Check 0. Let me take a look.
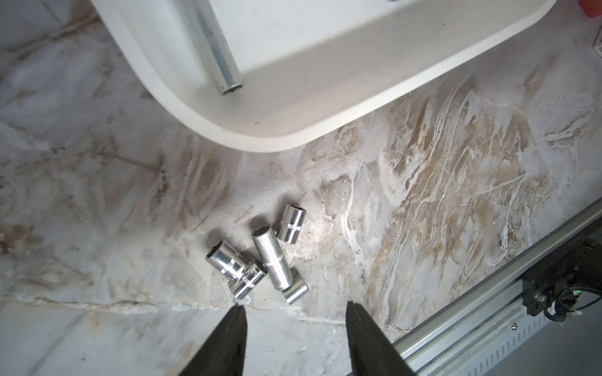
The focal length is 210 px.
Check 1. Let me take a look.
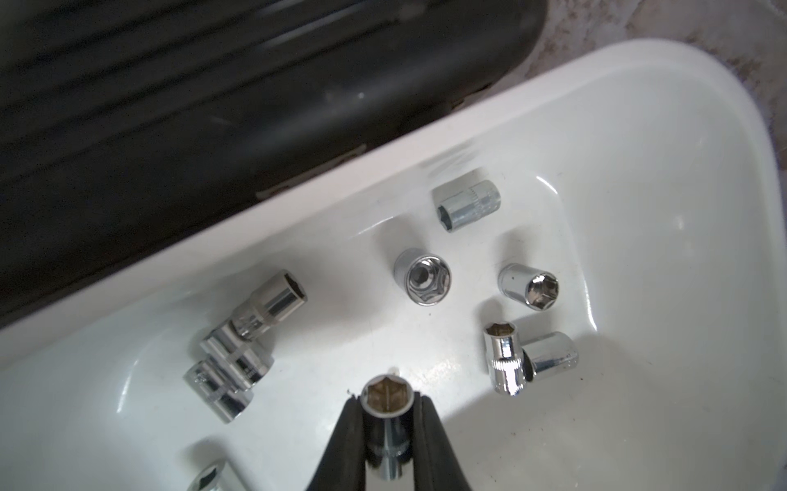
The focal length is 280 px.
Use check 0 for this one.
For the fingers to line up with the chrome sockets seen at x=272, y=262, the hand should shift 0.018 m left.
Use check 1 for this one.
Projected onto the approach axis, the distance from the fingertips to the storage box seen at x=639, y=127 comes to 0.022 m.
